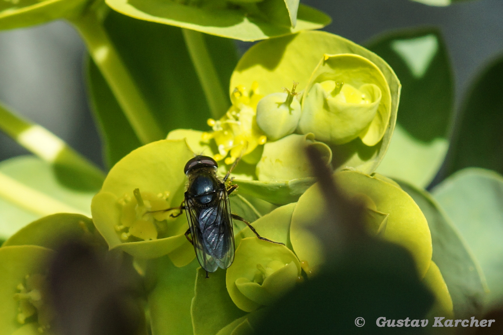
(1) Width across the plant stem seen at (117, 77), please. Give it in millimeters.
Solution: about 2 millimeters
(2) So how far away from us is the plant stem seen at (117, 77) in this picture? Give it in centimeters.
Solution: about 6.5 centimeters
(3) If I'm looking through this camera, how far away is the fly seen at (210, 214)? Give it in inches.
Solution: about 2.3 inches
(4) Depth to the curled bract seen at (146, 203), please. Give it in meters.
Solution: about 0.052 meters
